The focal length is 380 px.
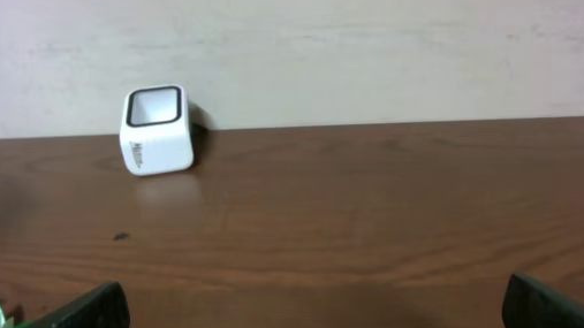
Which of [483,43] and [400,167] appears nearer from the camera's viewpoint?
[400,167]

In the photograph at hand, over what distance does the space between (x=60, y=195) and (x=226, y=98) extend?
263mm

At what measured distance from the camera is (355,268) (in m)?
0.328

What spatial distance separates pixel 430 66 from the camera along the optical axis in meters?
0.545

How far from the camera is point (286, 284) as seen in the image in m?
0.319

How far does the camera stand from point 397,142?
0.539 metres

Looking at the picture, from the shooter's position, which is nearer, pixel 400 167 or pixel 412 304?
pixel 412 304

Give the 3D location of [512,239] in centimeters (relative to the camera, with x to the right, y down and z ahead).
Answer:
(20.9, 7.2, 34.1)

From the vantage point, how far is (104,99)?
612 millimetres

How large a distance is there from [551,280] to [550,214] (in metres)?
0.098

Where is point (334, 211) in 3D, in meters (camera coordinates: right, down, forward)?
(0.047, 0.052, 0.405)

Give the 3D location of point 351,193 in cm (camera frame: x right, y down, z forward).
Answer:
(7.0, 3.5, 43.1)

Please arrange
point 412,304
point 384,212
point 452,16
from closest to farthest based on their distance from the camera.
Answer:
point 412,304 → point 384,212 → point 452,16

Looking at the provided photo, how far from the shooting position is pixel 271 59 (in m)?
0.559

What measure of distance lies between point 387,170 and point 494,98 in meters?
0.238

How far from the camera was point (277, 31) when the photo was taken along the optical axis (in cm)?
53.9

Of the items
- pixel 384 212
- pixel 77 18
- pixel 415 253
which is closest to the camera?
pixel 415 253

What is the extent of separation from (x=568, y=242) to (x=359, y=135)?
305 mm

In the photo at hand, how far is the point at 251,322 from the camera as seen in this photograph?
0.288m

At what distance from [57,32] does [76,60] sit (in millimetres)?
43

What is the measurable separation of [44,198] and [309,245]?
349 millimetres

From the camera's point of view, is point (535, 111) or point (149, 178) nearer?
point (149, 178)

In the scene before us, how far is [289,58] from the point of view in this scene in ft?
1.825
